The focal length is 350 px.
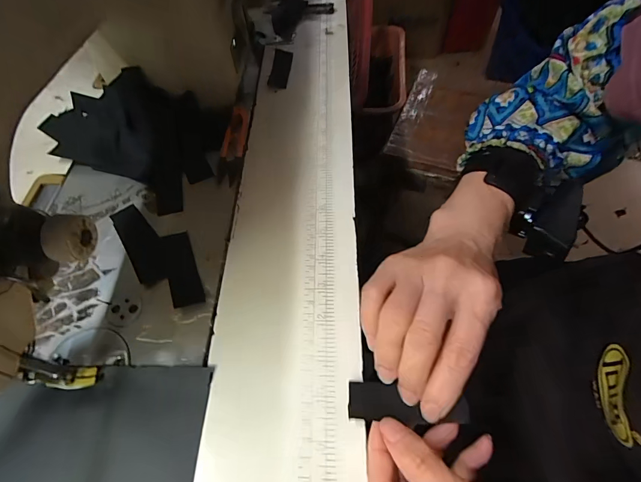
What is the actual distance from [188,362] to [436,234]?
0.694 ft

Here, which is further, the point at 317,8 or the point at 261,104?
the point at 317,8

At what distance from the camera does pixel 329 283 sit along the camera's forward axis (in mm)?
275

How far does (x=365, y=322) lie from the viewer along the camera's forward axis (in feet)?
0.75

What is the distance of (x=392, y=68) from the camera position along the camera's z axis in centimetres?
88.6

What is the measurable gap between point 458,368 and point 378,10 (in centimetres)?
133.9

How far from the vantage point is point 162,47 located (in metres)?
0.32

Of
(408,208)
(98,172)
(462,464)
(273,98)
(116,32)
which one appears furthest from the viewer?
(408,208)

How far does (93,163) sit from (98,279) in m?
0.14

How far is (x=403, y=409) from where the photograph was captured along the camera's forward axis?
8.72 inches

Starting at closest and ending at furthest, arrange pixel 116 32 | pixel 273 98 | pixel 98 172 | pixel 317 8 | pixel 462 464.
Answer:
pixel 462 464, pixel 116 32, pixel 98 172, pixel 273 98, pixel 317 8

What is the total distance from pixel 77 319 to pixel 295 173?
0.33 meters

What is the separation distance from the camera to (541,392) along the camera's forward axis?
34.9 cm

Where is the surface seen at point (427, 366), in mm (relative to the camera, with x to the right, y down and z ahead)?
(61, 72, 204)

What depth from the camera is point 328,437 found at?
22.2 centimetres

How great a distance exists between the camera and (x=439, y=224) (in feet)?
0.95

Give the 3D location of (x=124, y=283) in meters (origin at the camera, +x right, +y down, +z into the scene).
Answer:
(-0.161, 0.035, 0.275)

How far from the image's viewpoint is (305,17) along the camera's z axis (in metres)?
0.48

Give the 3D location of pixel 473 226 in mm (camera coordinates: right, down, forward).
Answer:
(119, -12, 277)

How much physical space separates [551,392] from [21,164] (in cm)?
57.6

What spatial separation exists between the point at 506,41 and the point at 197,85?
1444 millimetres

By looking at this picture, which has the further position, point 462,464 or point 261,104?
point 261,104

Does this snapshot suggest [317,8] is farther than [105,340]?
Yes
